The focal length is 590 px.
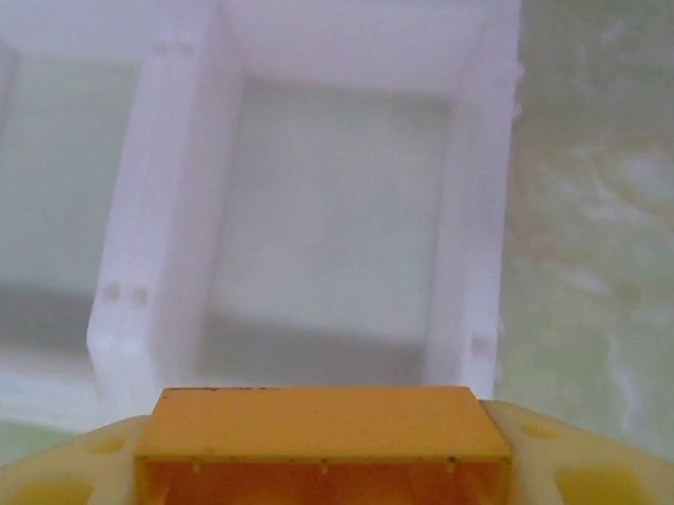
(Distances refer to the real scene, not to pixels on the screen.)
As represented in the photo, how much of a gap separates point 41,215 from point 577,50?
27.2 centimetres

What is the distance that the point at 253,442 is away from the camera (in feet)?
0.24

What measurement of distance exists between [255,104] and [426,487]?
0.23m

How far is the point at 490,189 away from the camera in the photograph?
195mm

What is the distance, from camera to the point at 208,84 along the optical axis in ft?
0.70

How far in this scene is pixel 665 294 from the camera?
10.46 inches

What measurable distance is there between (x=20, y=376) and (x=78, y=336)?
0.146 ft

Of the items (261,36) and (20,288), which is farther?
(20,288)

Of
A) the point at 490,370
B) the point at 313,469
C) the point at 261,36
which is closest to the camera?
the point at 313,469

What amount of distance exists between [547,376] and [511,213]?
7.3 cm

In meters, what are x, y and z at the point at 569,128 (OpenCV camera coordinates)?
(0.110, -0.059, 0.277)

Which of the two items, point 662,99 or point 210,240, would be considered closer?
point 210,240

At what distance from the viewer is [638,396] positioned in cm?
26.0

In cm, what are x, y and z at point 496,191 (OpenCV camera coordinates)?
(5.2, -2.1, 19.5)

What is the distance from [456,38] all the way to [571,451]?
0.593 feet

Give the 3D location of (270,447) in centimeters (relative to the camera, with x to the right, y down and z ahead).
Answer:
(-0.8, 2.4, 7.4)

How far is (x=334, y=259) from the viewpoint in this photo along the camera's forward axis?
0.27 metres

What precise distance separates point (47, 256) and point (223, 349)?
3.79 inches

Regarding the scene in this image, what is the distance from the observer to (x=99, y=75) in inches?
11.06

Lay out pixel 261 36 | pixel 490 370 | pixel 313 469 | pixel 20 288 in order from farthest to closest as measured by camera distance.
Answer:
pixel 20 288 > pixel 261 36 > pixel 490 370 > pixel 313 469

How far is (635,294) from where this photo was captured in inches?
10.47

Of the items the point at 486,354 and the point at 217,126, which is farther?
the point at 217,126

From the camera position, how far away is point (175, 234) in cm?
20.2
